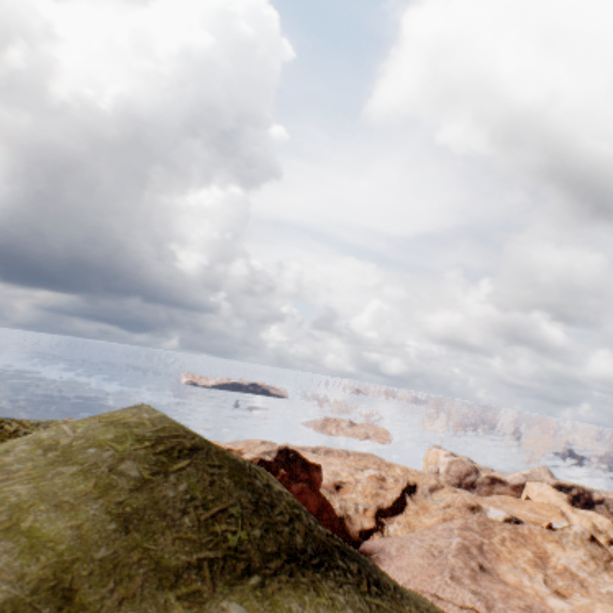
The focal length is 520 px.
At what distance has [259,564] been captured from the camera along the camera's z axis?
67.6 ft

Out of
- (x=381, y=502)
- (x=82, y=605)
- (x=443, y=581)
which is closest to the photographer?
(x=82, y=605)

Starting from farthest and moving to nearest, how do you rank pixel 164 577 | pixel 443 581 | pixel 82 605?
pixel 443 581
pixel 164 577
pixel 82 605

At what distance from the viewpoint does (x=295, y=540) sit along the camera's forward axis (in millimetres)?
23455

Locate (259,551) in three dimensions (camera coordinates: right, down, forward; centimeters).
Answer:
(-181, 1032, 2120)

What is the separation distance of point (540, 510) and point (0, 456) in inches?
2808

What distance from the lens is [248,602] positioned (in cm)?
1820

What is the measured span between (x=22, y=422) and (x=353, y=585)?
3209 centimetres

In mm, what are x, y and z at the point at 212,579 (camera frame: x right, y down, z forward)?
(-3287, 10034, 18664)

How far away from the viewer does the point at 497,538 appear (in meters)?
47.6

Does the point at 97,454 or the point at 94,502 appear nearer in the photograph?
the point at 94,502

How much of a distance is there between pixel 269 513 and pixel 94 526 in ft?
26.2

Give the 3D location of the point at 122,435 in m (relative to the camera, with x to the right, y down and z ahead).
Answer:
(-8.17, 6.15, 24.49)

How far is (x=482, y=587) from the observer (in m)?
35.2

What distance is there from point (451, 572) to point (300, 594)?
902 inches

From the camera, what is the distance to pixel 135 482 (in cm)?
2140

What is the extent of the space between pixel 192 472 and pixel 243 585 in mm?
5780

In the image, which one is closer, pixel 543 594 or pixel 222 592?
pixel 222 592

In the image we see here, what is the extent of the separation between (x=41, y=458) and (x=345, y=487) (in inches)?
1871

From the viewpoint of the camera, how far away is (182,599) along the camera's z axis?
1717 centimetres

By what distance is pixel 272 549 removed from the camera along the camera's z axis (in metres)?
21.7

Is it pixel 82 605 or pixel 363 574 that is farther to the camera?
pixel 363 574

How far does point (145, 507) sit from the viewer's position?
20.4 meters
